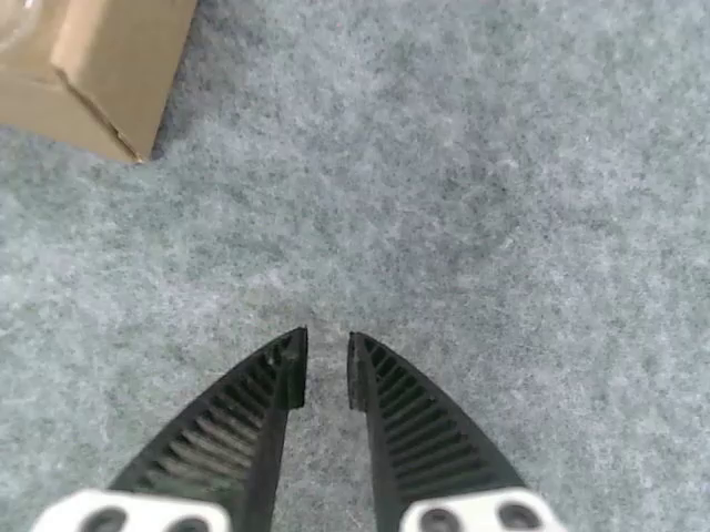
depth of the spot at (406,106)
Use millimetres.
148 mm
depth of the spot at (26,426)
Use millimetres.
126 mm
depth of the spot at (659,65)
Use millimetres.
163 mm
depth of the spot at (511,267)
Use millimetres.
150 mm
